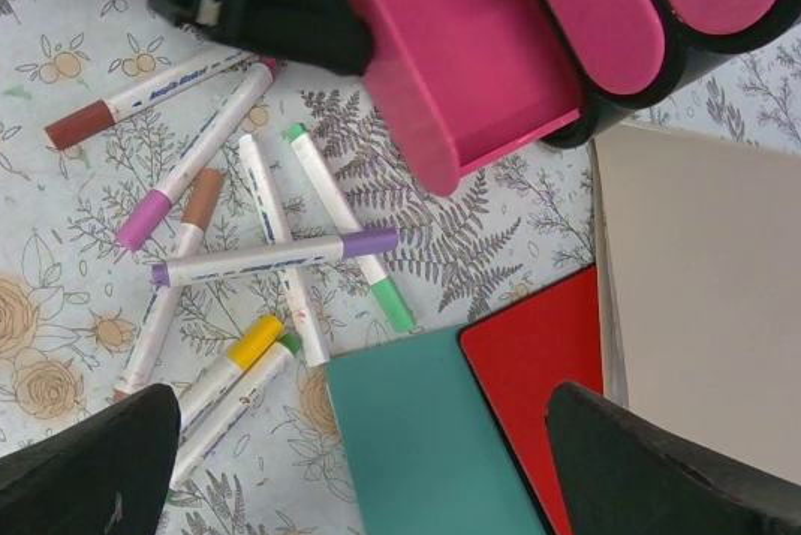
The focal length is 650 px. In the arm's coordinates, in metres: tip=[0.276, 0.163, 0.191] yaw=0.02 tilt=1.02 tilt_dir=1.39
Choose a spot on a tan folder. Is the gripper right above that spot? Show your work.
Tan folder: at (794, 354)
Where the gripper would land: (259, 394)
Error right in the picture ≈ 0.324 m
Error up in the picture ≈ 0.022 m
Picture right, in the arm's axes = (cos(yaw), sin(yaw)) = (cos(0.02), sin(0.02)) = (1.000, 0.020)
Picture up, in the arm's axes = (-sin(yaw), cos(yaw)) = (-0.020, 1.000)
Move = error right * picture right + error up * picture up = 0.324 * (1.000, 0.020) + 0.022 * (-0.020, 1.000) = (0.324, 0.028) m
Goal = tip + move = (0.276, 0.163) + (0.324, 0.028) = (0.600, 0.191) m
Distance to move = sqrt(0.324^2 + 0.028^2) = 0.325 m
Lined up (within 0.02 m)? 0.325 >= 0.02, so no
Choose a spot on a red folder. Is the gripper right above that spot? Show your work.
Red folder: at (533, 346)
Where the gripper would land: (259, 394)
Error right in the picture ≈ 0.155 m
Error up in the picture ≈ 0.025 m
Picture right, in the arm's axes = (cos(yaw), sin(yaw)) = (cos(0.02), sin(0.02)) = (1.000, 0.020)
Picture up, in the arm's axes = (-sin(yaw), cos(yaw)) = (-0.020, 1.000)
Move = error right * picture right + error up * picture up = 0.155 * (1.000, 0.020) + 0.025 * (-0.020, 1.000) = (0.154, 0.028) m
Goal = tip + move = (0.276, 0.163) + (0.154, 0.028) = (0.430, 0.191) m
Distance to move = sqrt(0.154^2 + 0.028^2) = 0.157 m
Lined up (within 0.02 m)? 0.157 >= 0.02, so no
